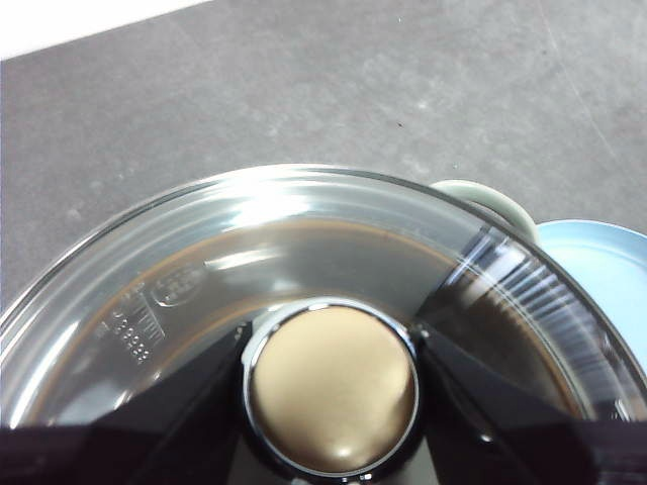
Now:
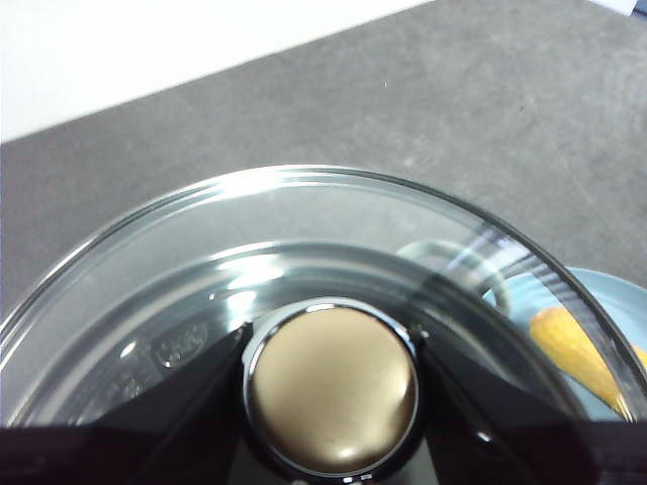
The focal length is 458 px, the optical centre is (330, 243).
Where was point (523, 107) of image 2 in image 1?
[545, 51]
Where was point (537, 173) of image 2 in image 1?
[558, 122]
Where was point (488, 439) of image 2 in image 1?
on the gripper
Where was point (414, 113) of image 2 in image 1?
[430, 52]
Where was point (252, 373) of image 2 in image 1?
moved
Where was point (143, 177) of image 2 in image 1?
[135, 109]
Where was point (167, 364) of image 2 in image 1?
[162, 304]
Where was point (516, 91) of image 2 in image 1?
[539, 33]
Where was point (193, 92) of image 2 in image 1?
[190, 19]
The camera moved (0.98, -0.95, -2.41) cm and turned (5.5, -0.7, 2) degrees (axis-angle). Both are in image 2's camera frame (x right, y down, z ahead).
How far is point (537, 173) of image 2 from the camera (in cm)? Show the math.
Same point in image 1: (558, 122)
Lens distortion: small
Without the rotation = (558, 122) rotated by (-5.5, 0.7, -2) degrees = (557, 160)
Disparity in x = 557 - 537 = 20 px
Pixels from centre = 557 - 330 = 227 px
Depth = (focal length * move right - pixels from centre * move ahead) / disparity = (458 * 0.98 - 227 * (-2.41)) / 20 = (448.84 - (-547.07)) / 20 = 995.91 / 20 = 49.8 cm
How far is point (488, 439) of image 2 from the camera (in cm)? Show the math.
Same point in image 1: it moves with the camera, so can't triangulate
Depth: about 8.0 cm
